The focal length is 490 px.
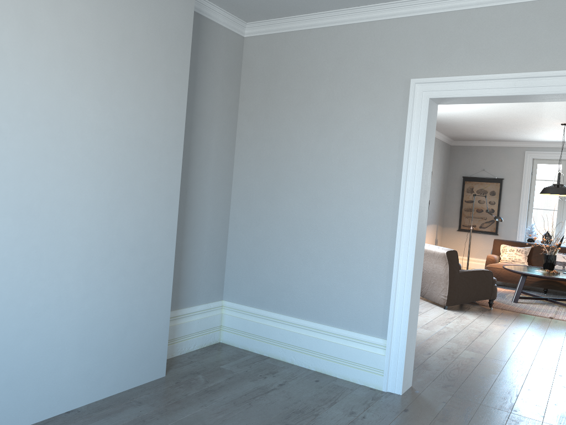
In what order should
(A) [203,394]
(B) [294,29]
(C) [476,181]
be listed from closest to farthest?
(A) [203,394]
(B) [294,29]
(C) [476,181]

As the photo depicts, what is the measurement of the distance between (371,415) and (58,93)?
8.55 feet

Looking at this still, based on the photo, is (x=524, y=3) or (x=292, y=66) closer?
(x=524, y=3)

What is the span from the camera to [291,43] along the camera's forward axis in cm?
399

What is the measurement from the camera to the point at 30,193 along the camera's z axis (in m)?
2.48

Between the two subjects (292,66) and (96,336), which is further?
(292,66)

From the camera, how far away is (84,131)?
8.89ft

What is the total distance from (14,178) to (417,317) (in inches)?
108

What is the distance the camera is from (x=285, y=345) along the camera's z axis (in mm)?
3922

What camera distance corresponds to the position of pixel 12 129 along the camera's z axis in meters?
2.38

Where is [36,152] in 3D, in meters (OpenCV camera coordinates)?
(-1.25, -0.29, 2.49)

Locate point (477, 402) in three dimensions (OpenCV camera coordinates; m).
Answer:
(1.35, 1.34, 3.41)

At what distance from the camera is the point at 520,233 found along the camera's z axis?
377 inches

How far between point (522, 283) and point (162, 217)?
604 centimetres

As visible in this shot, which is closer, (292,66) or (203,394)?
(203,394)

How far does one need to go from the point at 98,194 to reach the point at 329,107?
186 centimetres

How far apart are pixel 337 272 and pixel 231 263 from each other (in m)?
1.03

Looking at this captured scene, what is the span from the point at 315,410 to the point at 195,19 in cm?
292

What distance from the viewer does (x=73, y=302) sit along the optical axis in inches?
108

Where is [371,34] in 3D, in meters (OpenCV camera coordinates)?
(0.65, -1.29, 3.61)

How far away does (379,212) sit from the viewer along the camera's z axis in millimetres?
3553

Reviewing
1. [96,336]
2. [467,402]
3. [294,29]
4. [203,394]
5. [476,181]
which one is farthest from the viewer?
[476,181]

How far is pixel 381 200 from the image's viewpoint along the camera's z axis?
355cm
